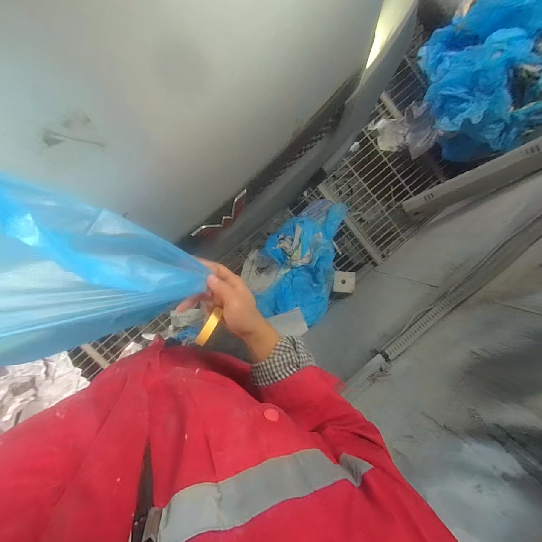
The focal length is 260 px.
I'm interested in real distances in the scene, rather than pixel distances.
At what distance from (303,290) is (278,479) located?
115.6 centimetres

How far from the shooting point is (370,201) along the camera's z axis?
1404mm

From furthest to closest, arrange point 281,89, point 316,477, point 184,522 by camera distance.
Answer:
point 281,89 > point 316,477 > point 184,522

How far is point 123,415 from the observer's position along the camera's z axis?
0.760 feet

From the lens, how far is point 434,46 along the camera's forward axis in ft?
3.748

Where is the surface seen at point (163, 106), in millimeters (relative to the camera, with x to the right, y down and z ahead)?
(-184, -285, 446)

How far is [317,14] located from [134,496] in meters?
0.642

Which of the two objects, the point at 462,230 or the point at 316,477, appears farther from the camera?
the point at 462,230

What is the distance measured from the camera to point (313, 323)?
137.2 centimetres

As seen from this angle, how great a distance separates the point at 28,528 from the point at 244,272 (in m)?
1.237

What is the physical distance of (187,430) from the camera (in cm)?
24.4

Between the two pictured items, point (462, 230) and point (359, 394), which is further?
point (462, 230)

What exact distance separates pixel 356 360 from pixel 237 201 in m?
0.646

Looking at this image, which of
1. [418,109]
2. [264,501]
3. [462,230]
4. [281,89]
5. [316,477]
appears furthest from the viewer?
[418,109]

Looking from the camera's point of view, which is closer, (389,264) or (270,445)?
(270,445)

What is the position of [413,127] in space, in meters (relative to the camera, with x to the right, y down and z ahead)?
(0.736, -0.740, 1.285)

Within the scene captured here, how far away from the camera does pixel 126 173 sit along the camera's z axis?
453mm

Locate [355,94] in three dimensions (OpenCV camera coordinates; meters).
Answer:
(0.204, -0.425, 0.604)

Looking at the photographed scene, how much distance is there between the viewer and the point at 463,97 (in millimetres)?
1021

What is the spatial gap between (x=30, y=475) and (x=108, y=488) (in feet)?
0.230

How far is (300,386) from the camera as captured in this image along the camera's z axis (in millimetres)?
410

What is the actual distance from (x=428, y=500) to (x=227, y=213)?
0.684 meters

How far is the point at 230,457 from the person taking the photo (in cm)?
22.2
